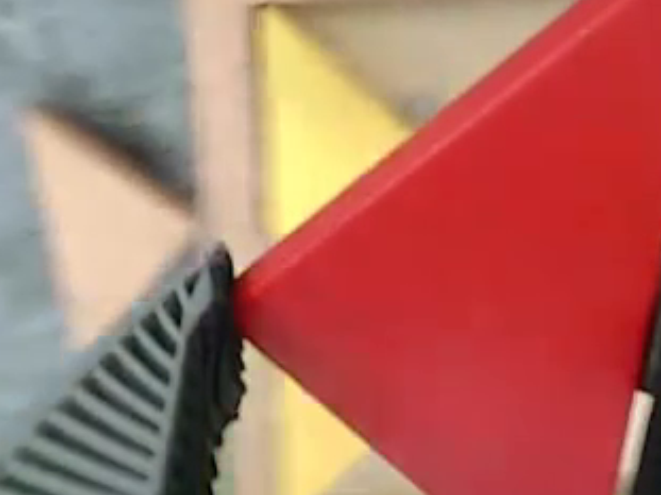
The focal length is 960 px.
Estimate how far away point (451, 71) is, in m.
0.15
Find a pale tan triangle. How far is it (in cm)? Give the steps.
Location: (117, 228)
Endpoints: (45, 231), (180, 203)
Apparent span = sqrt((180 - 45)^2 + (231 - 203)^2) = 138 px
Real span: about 2.3 cm
Depth = focal length * real span / apparent span = 960 * 2.3 / 138 = 16.0 cm
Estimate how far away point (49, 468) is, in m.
0.09
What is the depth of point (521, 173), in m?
0.11
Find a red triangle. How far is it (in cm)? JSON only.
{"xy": [462, 304], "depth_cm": 11.3}
